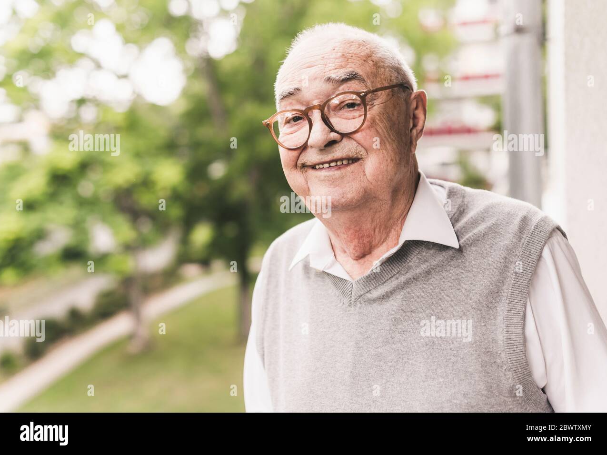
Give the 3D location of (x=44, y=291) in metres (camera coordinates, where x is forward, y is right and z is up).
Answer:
(8.56, -4.19, -1.03)

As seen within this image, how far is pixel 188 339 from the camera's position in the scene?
334 inches

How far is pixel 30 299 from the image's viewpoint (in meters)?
8.19

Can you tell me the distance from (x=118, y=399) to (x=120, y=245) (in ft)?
7.34

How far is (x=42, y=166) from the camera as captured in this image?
5734 millimetres

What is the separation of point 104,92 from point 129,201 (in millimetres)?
1595

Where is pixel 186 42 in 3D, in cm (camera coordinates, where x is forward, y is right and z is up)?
(696, -153, 243)

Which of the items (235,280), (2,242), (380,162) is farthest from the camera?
(235,280)

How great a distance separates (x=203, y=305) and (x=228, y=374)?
301cm

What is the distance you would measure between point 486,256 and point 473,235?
1.8 inches

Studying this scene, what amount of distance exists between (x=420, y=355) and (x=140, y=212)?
6875mm

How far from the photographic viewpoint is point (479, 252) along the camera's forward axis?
907mm

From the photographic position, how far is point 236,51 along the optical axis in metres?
6.98

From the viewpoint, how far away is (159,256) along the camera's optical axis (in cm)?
1014

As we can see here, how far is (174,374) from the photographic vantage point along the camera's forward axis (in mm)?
7652

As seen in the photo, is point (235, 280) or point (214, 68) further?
point (235, 280)

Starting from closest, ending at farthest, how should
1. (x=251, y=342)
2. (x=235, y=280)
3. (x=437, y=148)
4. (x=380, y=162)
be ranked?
(x=380, y=162), (x=251, y=342), (x=235, y=280), (x=437, y=148)

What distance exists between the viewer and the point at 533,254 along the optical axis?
0.85 m

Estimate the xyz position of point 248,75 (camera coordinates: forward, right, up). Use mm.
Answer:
(7011, -731, 2014)

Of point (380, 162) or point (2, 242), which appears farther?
point (2, 242)

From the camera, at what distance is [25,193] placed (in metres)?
5.46

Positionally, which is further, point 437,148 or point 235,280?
point 437,148

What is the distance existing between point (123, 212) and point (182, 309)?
338cm
